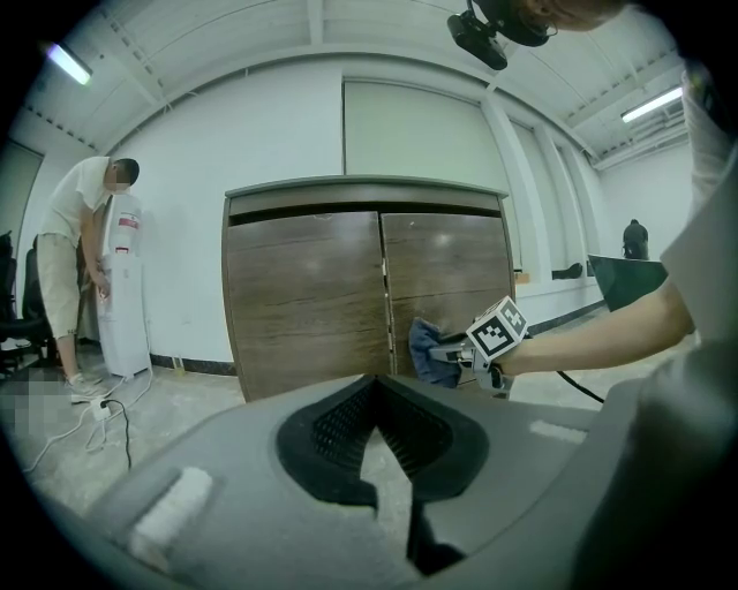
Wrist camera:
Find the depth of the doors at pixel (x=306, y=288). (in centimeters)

35.9 cm

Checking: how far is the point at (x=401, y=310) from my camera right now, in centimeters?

38.5 cm

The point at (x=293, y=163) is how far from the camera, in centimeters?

83.6 cm

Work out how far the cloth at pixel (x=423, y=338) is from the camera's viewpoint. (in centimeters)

36.6 cm

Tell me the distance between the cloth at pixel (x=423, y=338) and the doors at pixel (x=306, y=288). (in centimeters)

27.8 cm

